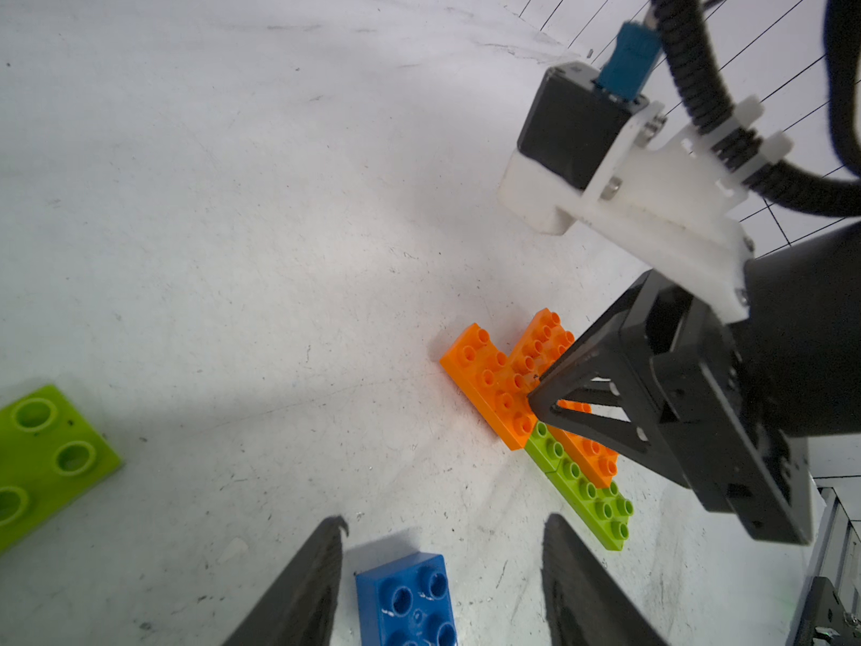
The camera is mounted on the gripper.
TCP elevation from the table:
6.9 centimetres
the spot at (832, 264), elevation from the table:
15.0 centimetres
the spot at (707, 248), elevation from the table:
13.0 centimetres
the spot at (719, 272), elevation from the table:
13.1 centimetres
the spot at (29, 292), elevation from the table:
0.0 centimetres
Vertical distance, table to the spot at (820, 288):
14.6 centimetres
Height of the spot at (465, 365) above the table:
2.0 centimetres
